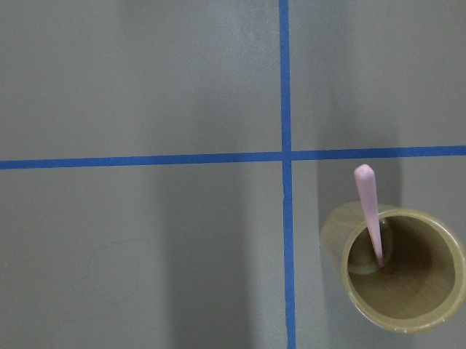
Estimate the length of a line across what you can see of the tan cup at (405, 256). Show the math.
Real size ≈ 7.9 cm
Edge pixels: (346, 290), (451, 230)
Apparent size = √((451 − 346)² + (290 − 230)²) = 121 px
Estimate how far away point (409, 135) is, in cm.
34.4
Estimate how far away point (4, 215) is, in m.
0.399
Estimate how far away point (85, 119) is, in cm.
38.9
